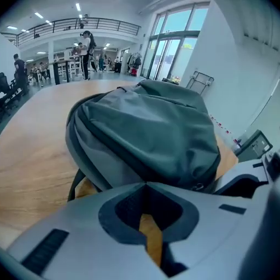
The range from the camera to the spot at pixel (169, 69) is 284 cm.
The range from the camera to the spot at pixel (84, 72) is 179 cm.
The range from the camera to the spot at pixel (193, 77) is 185 cm.
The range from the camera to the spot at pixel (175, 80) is 274 cm.
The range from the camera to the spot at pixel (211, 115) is 175 cm.
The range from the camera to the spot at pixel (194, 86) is 189 cm.
